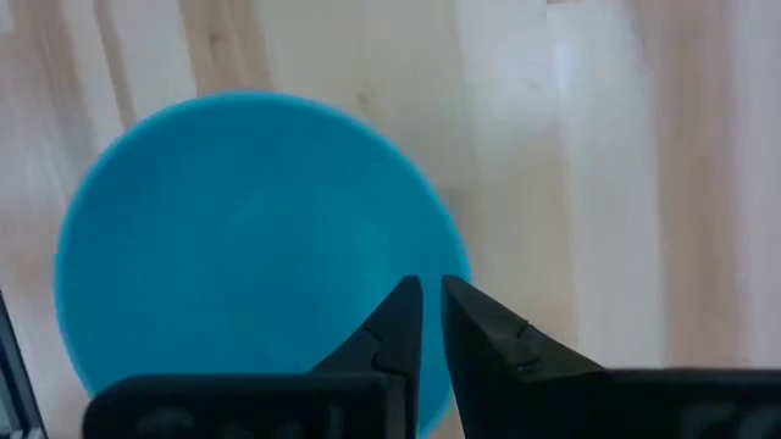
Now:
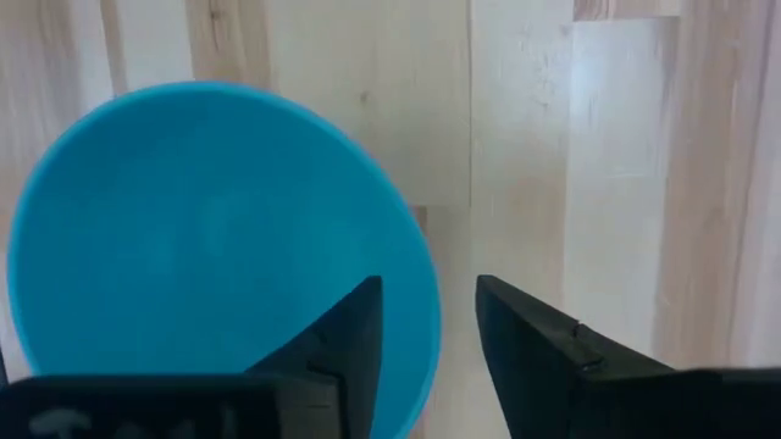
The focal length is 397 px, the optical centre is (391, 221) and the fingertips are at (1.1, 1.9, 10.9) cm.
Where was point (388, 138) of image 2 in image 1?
[393, 135]
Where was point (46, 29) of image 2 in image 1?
[53, 76]
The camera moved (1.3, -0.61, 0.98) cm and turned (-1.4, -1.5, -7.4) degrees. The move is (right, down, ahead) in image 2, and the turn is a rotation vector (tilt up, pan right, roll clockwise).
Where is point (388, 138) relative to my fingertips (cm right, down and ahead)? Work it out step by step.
In image 1: (393, 135)
Lens distortion: small
Corrected for the turn = (393, 135) rotated by (1.4, 1.5, 7.4) degrees = (415, 126)
Disparity in x = 415 − 388 = 27 px
Pixels from centre = 415 − 391 = 24 px
Depth = (focal length × move right − pixels from centre × move ahead) / disparity = (397 × 1.3 − 24 × 0.98) / 27 = (516.1 − 23.52) / 27 = 492.58 / 27 = 18.2 cm
Right of the camera = (x − centre x) × depth / focal length = (388 − 391) × 18.2 / 397 = -0.1 cm
Down from the camera = (y − centre y) × depth / focal length = (138 − 221) × 18.2 / 397 = -3.8 cm
From the fingertips = (right, down, depth) − fingertips = (-0.1, -3.8, 18.2) − (1.1, 1.9, 10.9) = (-1.2, -5.7, 7.3) cm
If I closed now, would that point be between the fingertips? no
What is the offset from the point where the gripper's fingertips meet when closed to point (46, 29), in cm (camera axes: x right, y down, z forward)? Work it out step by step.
In image 1: (53, 76)
Lens distortion: small
Corrected for the turn = (53, 76) rotated by (1.4, 1.5, 7.4) degrees = (89, 27)
Disparity in x = 89 − 46 = 43 px
Pixels from centre = 89 − 391 = -302 px
Depth = (focal length × move right − pixels from centre × move ahead) / disparity = (397 × 1.3 − (-302) × 0.98) / 43 = (516.1 − (-295.96)) / 43 = 812.06 / 43 = 18.9 cm
Right of the camera ≈ -16.6 cm
Down from the camera ≈ -9.2 cm
From the fingertips = (right, down, depth) − fingertips = (-16.6, -9.2, 18.9) − (1.1, 1.9, 10.9) = (-17.7, -11.1, 8.0) cm
If I closed now, would that point be between the fingertips? no
